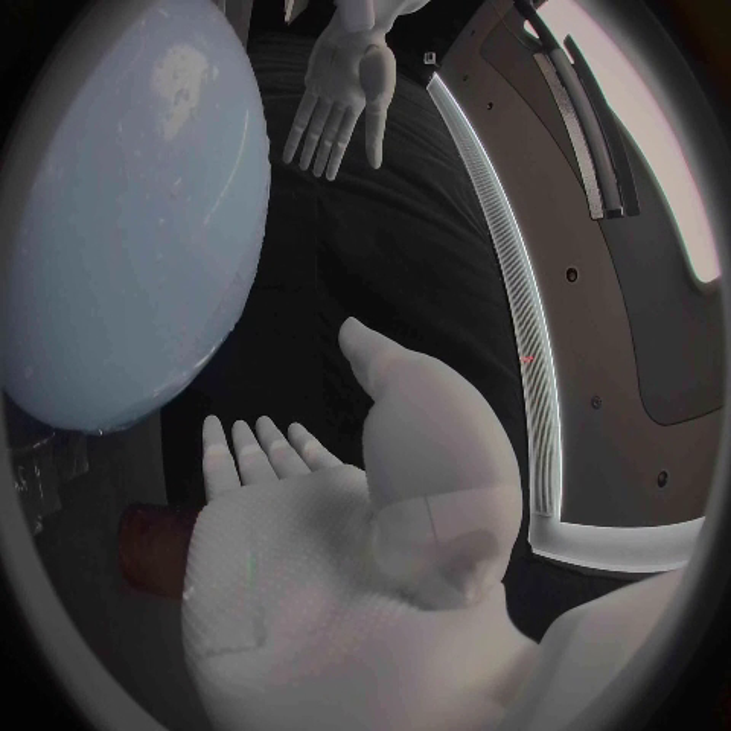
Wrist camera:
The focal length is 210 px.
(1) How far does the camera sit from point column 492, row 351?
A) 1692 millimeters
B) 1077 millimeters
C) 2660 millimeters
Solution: B
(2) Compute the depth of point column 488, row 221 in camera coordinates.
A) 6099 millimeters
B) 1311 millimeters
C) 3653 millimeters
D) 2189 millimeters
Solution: B
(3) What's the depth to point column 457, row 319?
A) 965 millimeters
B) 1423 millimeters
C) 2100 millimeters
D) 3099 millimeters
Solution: A
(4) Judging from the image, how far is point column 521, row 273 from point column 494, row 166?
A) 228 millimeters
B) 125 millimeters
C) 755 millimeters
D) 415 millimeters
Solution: C
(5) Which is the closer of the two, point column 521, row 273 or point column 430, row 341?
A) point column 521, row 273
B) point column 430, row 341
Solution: B
